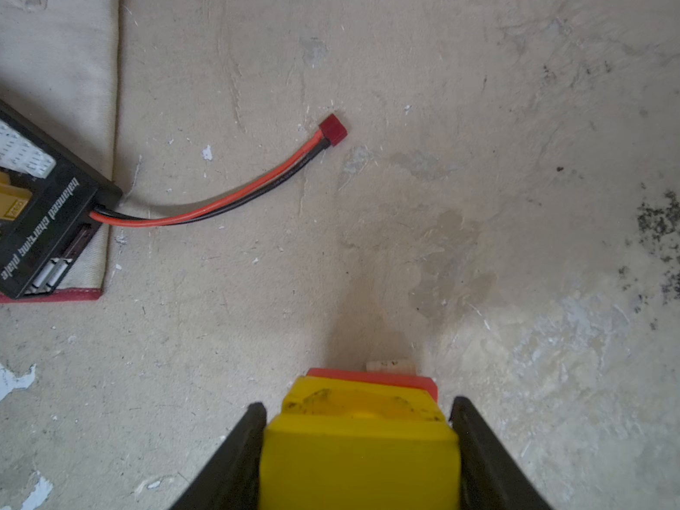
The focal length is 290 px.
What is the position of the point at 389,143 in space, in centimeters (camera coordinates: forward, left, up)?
(17.0, -3.0, 6.1)

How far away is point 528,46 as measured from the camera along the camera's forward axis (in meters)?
0.170

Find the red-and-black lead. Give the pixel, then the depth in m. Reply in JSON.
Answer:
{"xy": [230, 202], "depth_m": 0.168}

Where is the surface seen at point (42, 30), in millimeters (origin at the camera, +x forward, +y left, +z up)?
(173, 168, 119)

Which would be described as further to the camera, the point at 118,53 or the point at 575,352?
the point at 118,53

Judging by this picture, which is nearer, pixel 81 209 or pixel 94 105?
pixel 81 209

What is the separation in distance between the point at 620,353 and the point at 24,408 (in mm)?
327

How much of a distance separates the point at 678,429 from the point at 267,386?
0.721 feet

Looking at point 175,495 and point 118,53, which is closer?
point 175,495

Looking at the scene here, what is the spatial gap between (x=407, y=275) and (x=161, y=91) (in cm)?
17.9

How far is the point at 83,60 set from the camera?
0.572 feet

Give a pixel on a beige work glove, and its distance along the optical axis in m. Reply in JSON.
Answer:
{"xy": [50, 62], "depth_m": 0.173}

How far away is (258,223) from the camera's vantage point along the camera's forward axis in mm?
170

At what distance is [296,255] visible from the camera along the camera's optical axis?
16.8 centimetres

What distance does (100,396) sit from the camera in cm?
16.8

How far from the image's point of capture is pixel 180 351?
0.548 feet

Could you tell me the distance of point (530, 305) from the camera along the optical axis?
0.158m

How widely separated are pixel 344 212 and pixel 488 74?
0.379 feet

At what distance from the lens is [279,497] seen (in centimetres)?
7.8
